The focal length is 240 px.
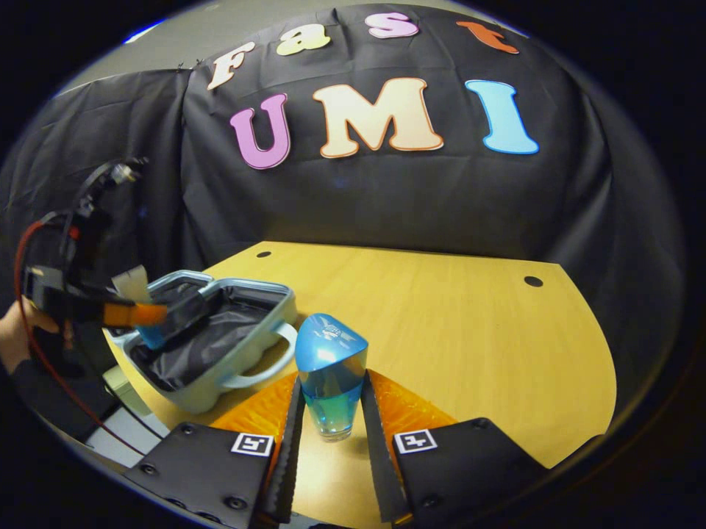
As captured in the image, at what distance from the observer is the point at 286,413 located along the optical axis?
0.09m

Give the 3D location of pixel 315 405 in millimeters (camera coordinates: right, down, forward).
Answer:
(-20, 95, 115)

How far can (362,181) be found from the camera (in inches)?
27.11

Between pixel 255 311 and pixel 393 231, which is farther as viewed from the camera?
pixel 393 231

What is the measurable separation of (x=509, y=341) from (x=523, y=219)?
0.46 meters

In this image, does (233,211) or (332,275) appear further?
(233,211)

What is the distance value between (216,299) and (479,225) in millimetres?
757

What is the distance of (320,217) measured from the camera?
800 millimetres

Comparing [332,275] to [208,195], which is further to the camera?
[208,195]

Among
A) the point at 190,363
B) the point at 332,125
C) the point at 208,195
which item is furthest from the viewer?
the point at 208,195

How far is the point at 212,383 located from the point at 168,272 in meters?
0.94

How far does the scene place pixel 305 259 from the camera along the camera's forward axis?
0.76 m

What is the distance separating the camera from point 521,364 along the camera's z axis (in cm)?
28.4

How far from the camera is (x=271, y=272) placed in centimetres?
69.7

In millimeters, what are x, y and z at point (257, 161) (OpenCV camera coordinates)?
(-345, -438, 744)

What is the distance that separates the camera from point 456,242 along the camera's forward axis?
0.69 metres

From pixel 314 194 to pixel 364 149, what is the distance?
242 millimetres

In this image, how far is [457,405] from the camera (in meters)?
0.25

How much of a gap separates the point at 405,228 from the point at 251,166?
623 millimetres

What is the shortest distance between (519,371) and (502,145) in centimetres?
64.2

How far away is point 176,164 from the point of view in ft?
2.57

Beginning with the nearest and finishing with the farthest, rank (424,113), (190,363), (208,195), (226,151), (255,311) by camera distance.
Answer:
(190,363) < (255,311) < (424,113) < (226,151) < (208,195)

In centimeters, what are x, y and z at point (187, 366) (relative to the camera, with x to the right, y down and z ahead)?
(-27.6, 19.7, 29.2)
